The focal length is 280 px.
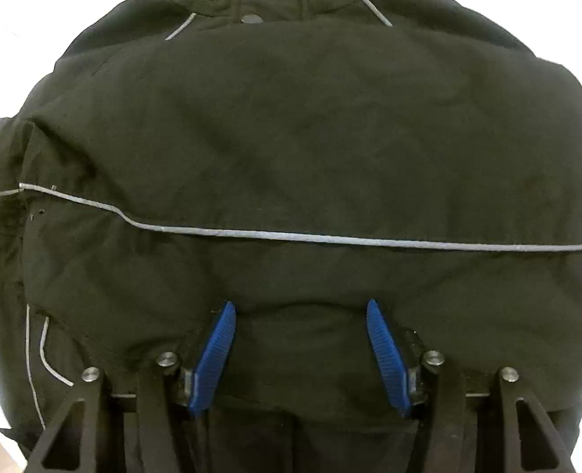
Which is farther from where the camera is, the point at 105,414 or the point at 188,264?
the point at 188,264

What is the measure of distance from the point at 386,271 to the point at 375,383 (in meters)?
0.055

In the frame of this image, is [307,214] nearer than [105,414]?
No

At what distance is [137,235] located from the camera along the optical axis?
0.138 metres

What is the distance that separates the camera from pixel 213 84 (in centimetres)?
13.3

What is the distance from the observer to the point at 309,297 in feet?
0.407

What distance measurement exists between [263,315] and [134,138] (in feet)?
0.415

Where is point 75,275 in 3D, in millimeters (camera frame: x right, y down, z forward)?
(-137, 24, 134)

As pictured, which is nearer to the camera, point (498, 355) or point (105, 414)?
point (105, 414)

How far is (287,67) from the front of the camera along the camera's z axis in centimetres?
13.1

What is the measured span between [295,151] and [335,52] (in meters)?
0.067

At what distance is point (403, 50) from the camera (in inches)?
5.02

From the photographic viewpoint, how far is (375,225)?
0.410ft

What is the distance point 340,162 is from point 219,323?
0.092 meters

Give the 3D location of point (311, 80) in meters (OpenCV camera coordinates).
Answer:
(0.011, -0.084, 0.130)

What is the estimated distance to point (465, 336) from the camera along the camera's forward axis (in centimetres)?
11.1

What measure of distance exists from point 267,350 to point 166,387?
0.209 ft

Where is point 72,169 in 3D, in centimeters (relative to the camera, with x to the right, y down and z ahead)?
(-16.1, -5.0, 15.0)

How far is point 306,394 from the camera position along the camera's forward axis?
0.380ft

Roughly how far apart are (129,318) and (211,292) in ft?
0.176

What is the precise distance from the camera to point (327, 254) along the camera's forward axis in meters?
0.126
